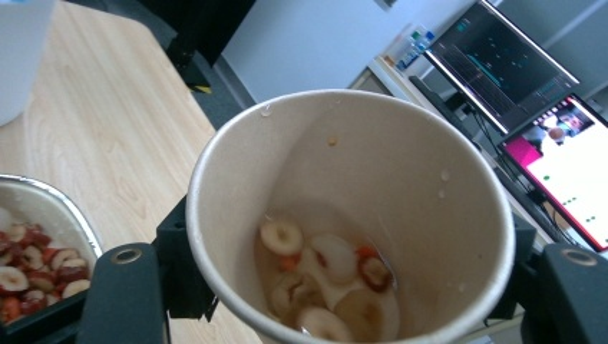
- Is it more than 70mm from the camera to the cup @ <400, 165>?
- Yep.
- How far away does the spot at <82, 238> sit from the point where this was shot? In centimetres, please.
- Around 18.7cm.
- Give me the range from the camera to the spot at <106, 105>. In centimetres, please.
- 42.8cm or so.
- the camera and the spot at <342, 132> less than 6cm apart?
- Nope.
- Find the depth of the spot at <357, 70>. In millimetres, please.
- About 1452mm.
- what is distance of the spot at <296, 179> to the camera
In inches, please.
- About 4.6in.
